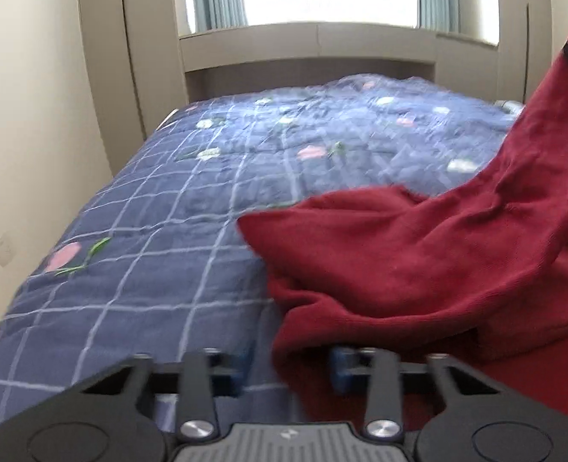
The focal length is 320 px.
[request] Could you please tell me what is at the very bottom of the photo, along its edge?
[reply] It is a black gripper with jaws, partly out of focus.
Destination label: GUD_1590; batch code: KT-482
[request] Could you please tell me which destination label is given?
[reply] The destination label is GUD_1590.
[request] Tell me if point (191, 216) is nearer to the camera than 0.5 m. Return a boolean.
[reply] True
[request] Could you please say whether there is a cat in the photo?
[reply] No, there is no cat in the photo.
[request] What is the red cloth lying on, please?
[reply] The red cloth is lying on a blue bedspread with a pale grid pattern.
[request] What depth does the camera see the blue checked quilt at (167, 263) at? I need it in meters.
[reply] ~0.23 m
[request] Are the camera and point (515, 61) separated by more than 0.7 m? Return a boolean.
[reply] True
